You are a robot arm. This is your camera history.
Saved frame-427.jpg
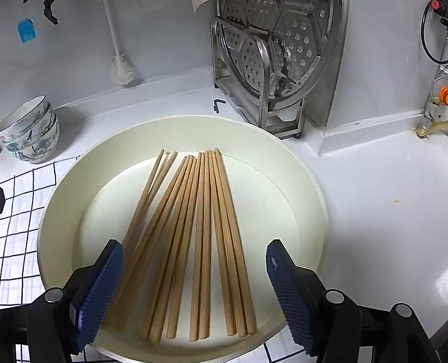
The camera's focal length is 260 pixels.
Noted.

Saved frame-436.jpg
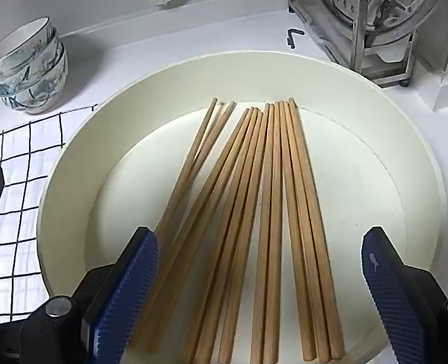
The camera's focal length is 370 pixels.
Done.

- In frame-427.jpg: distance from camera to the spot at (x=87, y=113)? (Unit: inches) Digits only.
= 18.8
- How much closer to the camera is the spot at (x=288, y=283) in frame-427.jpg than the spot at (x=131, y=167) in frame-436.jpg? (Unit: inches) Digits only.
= 9.6
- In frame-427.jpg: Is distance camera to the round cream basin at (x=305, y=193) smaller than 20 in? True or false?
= true
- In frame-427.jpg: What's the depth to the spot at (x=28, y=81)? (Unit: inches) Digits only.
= 14.9
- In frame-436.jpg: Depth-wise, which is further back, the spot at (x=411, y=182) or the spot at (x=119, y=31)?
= spot at (x=119, y=31)
